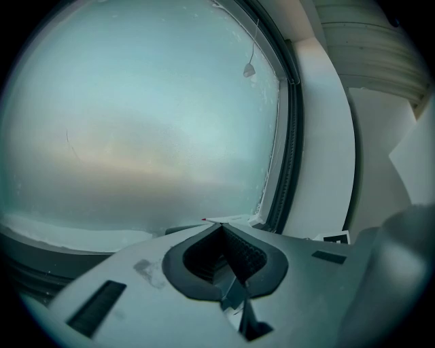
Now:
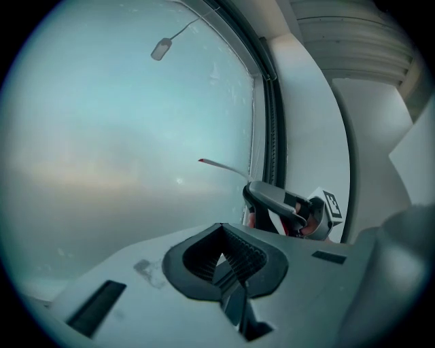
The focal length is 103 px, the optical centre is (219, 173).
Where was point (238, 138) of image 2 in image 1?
[265, 131]
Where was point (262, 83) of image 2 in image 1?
[287, 86]
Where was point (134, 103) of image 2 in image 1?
[208, 93]
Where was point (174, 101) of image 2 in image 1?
[230, 97]
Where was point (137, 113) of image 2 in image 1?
[210, 101]
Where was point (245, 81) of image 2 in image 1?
[273, 83]
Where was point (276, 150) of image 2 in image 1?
[294, 145]
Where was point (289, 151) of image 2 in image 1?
[305, 148]
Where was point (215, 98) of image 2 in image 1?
[253, 98]
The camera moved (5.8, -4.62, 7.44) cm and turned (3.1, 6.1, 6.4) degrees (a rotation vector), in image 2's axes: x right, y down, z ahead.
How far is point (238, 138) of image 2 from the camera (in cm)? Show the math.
Same point in image 1: (265, 131)
Lens distortion: small
Without the rotation = (265, 131) rotated by (-3.1, -6.1, -6.4) degrees = (247, 135)
Disparity in x = 247 - 238 = 9 px, too small to triangulate
Depth ~ 29.5 cm
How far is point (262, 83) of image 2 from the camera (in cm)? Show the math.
Same point in image 1: (287, 86)
Lens distortion: too large to triangulate
Depth ~ 36.6 cm
